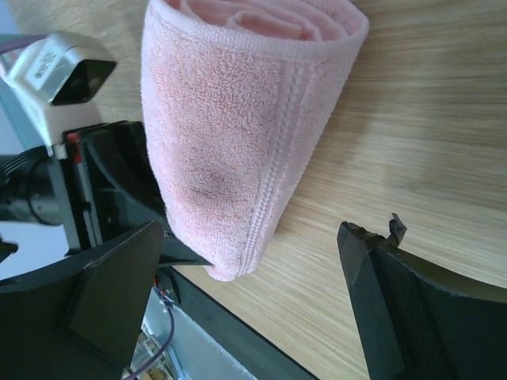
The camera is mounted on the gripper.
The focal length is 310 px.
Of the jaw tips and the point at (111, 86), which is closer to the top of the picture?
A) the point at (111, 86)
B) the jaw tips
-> A)
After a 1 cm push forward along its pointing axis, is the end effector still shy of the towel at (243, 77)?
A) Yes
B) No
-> A)
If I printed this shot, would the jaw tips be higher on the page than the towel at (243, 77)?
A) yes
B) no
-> B)
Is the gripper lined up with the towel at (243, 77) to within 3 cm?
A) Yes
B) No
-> B)
